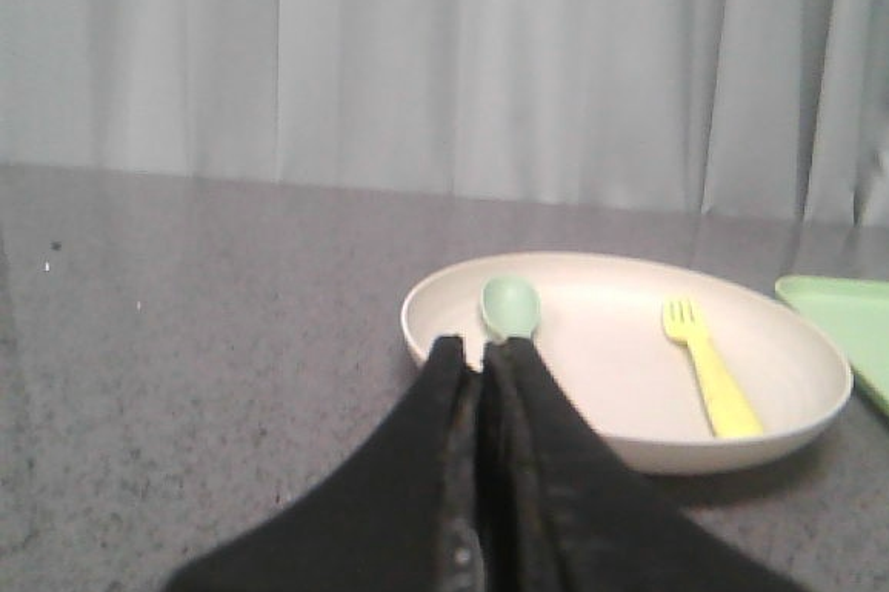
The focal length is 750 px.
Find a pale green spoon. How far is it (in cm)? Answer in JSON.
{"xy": [511, 306], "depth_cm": 44.0}
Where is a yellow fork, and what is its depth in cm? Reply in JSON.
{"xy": [709, 372], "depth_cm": 38.7}
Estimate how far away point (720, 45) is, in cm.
74.3
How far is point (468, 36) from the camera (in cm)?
74.4
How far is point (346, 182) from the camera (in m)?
0.785
